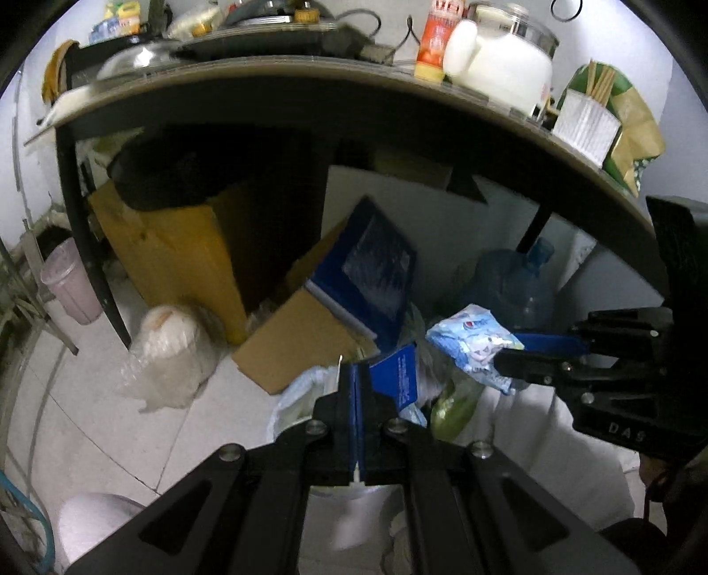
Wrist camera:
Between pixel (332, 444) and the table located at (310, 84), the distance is 0.190 meters.
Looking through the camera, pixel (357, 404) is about 0.091 meters away.
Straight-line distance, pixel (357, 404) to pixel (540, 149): 0.185 meters.
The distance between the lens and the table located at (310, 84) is 0.130 meters.
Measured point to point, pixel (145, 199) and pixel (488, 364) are 0.506 meters apart.
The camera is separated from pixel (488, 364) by 0.140 meters.
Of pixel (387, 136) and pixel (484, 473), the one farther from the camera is pixel (387, 136).
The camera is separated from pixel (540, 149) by 0.123 meters.
